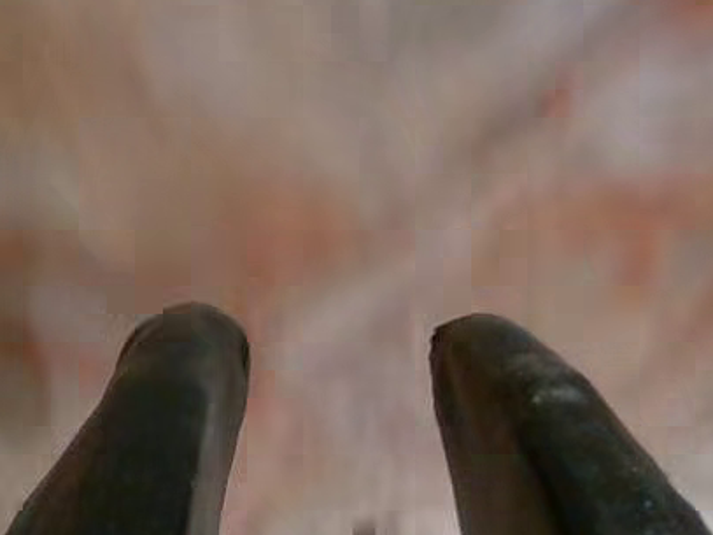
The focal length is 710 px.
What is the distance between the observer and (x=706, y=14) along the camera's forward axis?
0.18 m

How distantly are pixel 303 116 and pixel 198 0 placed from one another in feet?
0.13

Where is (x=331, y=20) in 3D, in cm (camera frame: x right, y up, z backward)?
(-0.5, 5.1, -14.9)

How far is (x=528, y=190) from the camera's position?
222 mm

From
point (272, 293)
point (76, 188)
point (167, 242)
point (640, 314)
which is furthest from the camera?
point (640, 314)

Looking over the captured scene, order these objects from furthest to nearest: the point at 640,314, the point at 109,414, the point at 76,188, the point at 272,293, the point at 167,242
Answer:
the point at 640,314 > the point at 272,293 > the point at 167,242 > the point at 76,188 > the point at 109,414

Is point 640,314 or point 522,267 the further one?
point 640,314

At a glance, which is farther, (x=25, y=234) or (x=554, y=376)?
(x=25, y=234)

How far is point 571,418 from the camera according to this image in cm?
7.0

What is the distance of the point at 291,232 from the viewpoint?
0.684ft

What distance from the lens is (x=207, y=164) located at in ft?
0.57

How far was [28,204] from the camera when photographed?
0.17 meters

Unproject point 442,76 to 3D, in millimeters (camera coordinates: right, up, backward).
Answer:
(20, 45, -172)

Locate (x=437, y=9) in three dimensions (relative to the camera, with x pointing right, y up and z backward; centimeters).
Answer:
(1.7, 5.5, -15.5)

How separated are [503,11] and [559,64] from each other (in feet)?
0.09

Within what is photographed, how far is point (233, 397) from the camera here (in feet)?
0.27

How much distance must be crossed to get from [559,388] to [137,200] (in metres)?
0.13

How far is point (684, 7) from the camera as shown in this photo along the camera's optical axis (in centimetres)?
17.5

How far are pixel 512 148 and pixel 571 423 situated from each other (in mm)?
143

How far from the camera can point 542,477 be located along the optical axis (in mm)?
65

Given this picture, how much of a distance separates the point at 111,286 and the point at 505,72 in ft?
0.41

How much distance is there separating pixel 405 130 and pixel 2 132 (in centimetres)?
9.6

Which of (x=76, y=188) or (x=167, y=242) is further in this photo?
(x=167, y=242)
